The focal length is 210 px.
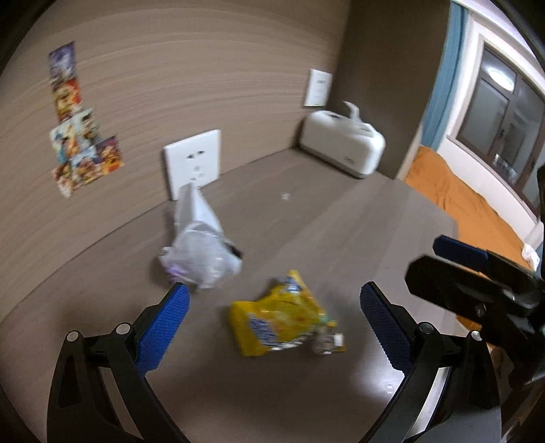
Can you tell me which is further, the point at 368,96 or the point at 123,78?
the point at 368,96

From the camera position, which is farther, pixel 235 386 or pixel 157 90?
pixel 157 90

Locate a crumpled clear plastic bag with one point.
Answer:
(201, 252)

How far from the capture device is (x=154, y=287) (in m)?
0.188

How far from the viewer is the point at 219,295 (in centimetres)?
19.7

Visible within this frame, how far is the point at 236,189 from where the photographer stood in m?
0.315

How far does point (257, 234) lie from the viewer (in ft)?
0.853

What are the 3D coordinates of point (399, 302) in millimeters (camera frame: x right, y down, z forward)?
(158, 92, 216)

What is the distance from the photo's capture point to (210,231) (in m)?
0.191

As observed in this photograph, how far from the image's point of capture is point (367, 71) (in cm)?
33.2

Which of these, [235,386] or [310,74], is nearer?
[235,386]

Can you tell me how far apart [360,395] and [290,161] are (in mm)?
398

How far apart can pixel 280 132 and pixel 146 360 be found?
0.414m

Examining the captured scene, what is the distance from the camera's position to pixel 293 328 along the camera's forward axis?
0.166 meters

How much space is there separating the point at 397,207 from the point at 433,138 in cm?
211.2

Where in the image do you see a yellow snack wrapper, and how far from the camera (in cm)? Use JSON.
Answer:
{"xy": [279, 324], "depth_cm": 16.6}

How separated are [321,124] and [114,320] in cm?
46.5

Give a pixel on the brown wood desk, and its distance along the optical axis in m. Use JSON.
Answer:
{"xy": [341, 239], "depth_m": 0.275}

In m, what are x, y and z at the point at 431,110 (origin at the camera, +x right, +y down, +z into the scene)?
(1.631, -1.211, 1.430)

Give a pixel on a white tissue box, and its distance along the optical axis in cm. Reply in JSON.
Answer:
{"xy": [344, 147], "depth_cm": 37.7}

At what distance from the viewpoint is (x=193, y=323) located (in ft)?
0.563
